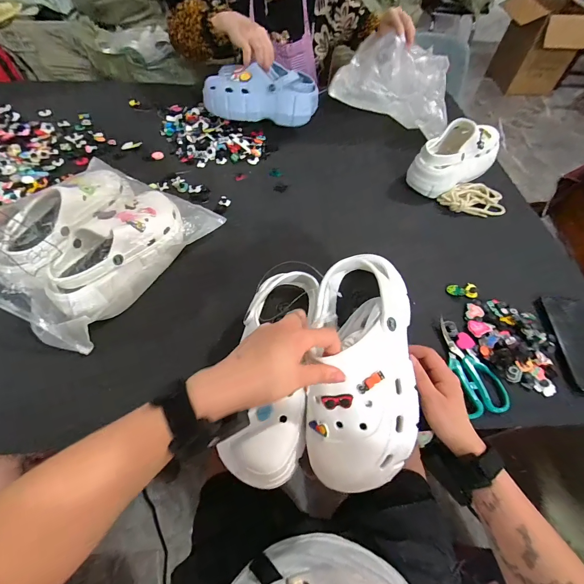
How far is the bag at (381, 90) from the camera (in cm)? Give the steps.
Edge pixels: (335, 74), (447, 124)
Physical size ≈ 30.3 cm
Apparent size = √((447 − 335)² + (124 − 74)²) = 123 px
Focal length ≈ 320 px
Distance from the camera = focal length × physical size ÷ apparent size = 320 × 30.3 ÷ 123 = 78.8 cm
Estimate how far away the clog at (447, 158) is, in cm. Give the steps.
Edge pixels: (414, 190), (494, 127)
Physical size ≈ 22.0 cm
Apparent size = √((494 − 414)² + (190 − 127)²) = 102 px
Distance from the camera = focal length × physical size ÷ apparent size = 320 × 22.0 ÷ 102 = 69.0 cm
